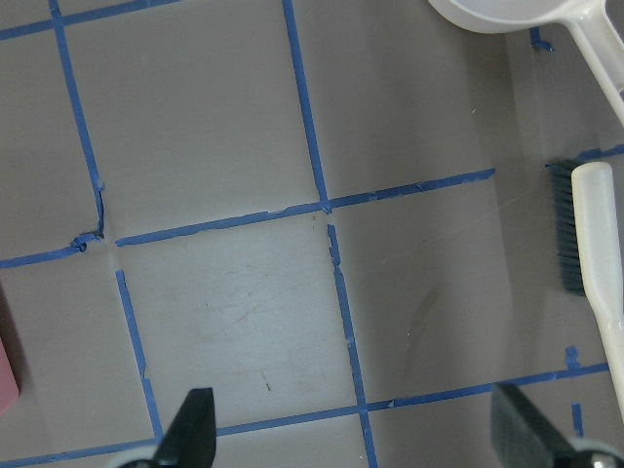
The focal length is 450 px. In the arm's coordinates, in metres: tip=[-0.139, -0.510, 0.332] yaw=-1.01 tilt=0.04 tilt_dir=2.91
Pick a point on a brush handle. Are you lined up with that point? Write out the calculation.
Brush handle: at (592, 177)
Where the gripper would land: (334, 246)
Offset right in the picture ≈ 0.248 m
Offset up in the picture ≈ 0.073 m
Picture right, in the arm's axes = (cos(yaw), sin(yaw)) = (cos(-1.01), sin(-1.01)) = (0.532, -0.847)
Picture up, in the arm's axes = (-sin(yaw), cos(yaw)) = (0.847, 0.532)
Move = offset right * picture right + offset up * picture up = 0.248 * (0.532, -0.847) + 0.073 * (0.847, 0.532) = (0.194, -0.171) m
Target = tip + move = (-0.139, -0.510) + (0.194, -0.171) = (0.055, -0.681) m
Length of the move = sqrt(0.194^2 + (-0.171)^2) = 0.259 m
Lined up (within 0.02 m)? 0.259 >= 0.02, so no
